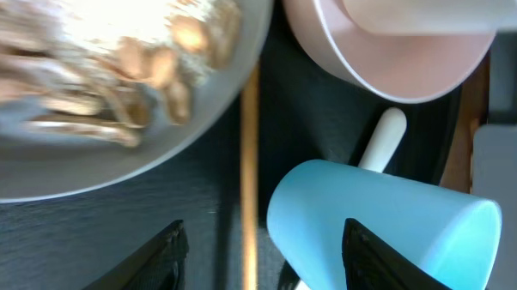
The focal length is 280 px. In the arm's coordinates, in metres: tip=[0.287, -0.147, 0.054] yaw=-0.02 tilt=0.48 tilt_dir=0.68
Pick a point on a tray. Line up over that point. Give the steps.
Tray: at (266, 260)
Spot straight below the gripper: (222, 180)
Offset right in the picture ≈ 0.027 m
Offset up in the picture ≈ -0.054 m
Picture right, in the arm's axes = (cos(yaw), sin(yaw)) = (cos(-0.02), sin(-0.02)) = (1.000, -0.020)
Picture up, in the arm's axes = (-sin(yaw), cos(yaw)) = (0.020, 1.000)
Move = offset right × picture right + offset up × picture up = 0.027 × (1.000, -0.020) + (-0.054) × (0.020, 1.000) = (0.026, -0.055) m
Goal = tip + move = (0.287, -0.147) + (0.026, -0.055) = (0.313, -0.202) m
Length of the move = √(0.026² + (-0.055)²) = 0.061 m
Lined up before the move (within 0.02 m)? 0.061 ≥ 0.02, so no
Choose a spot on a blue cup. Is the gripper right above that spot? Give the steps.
Blue cup: at (378, 221)
Spot straight below the gripper: (222, 180)
Offset right in the picture ≈ 0.041 m
Offset up in the picture ≈ 0.002 m
Picture right, in the arm's axes = (cos(yaw), sin(yaw)) = (cos(-0.02), sin(-0.02)) = (1.000, -0.020)
Picture up, in the arm's axes = (-sin(yaw), cos(yaw)) = (0.020, 1.000)
Move = offset right × picture right + offset up × picture up = 0.041 × (1.000, -0.020) + 0.002 × (0.020, 1.000) = (0.041, 0.001) m
Goal = tip + move = (0.287, -0.147) + (0.041, 0.001) = (0.328, -0.146) m
Length of the move = √(0.041² + 0.001²) = 0.041 m
Lined up (within 0.02 m)? 0.041 ≥ 0.02, so no
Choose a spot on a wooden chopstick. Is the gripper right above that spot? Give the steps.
Wooden chopstick: at (247, 170)
Spot straight below the gripper: (222, 180)
Offset right in the picture ≈ 0.011 m
Offset up in the picture ≈ 0.007 m
Picture right, in the arm's axes = (cos(yaw), sin(yaw)) = (cos(-0.02), sin(-0.02)) = (1.000, -0.020)
Picture up, in the arm's axes = (-sin(yaw), cos(yaw)) = (0.020, 1.000)
Move = offset right × picture right + offset up × picture up = 0.011 × (1.000, -0.020) + 0.007 × (0.020, 1.000) = (0.011, 0.007) m
Goal = tip + move = (0.287, -0.147) + (0.011, 0.007) = (0.298, -0.140) m
Length of the move = √(0.011² + 0.007²) = 0.013 m
Lined up (within 0.02 m)? 0.013 < 0.02, so yes
